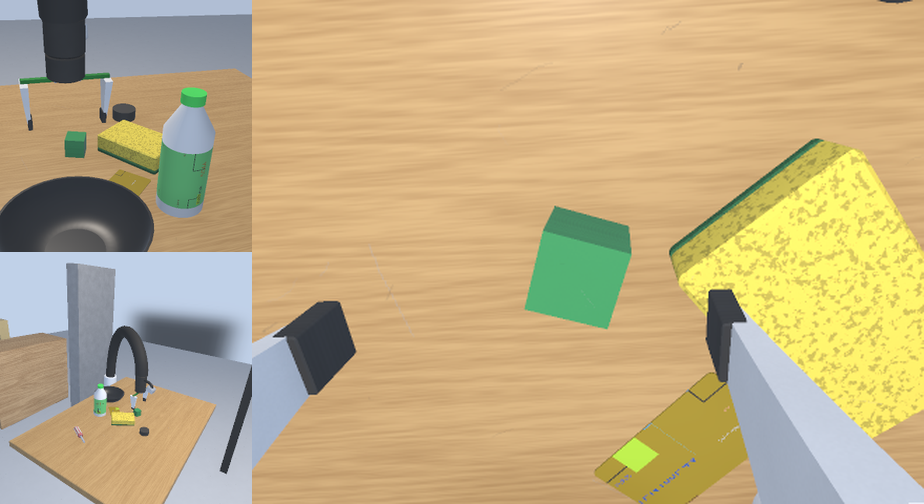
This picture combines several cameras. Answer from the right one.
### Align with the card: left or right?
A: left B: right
B

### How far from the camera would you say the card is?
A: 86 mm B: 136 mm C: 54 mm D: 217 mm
D

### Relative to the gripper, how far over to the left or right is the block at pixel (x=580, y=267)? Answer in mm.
14 mm right

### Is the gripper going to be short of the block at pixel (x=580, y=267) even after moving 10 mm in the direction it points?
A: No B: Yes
B

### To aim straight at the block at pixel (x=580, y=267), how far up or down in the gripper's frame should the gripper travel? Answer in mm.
6 mm up

